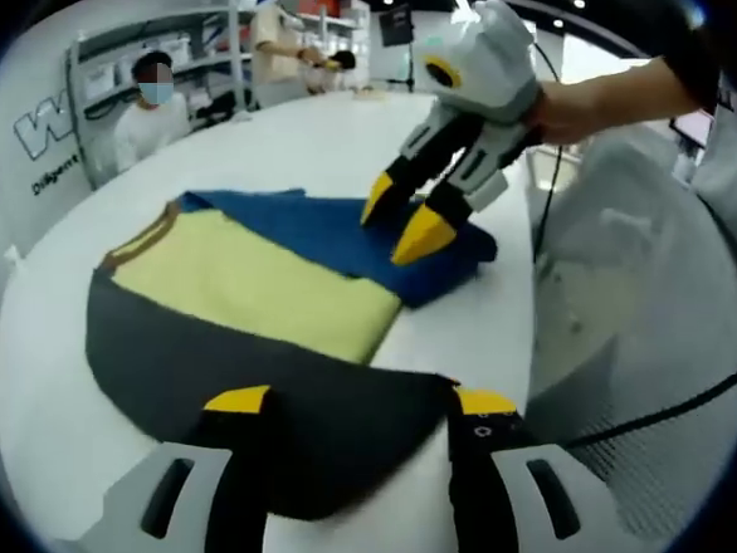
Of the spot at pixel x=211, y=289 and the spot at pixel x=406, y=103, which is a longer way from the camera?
The spot at pixel x=406, y=103.

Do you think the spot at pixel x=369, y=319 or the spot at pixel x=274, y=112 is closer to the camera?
The spot at pixel x=369, y=319.

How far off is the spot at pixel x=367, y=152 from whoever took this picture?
471 mm.

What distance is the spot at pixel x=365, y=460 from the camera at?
118 mm.

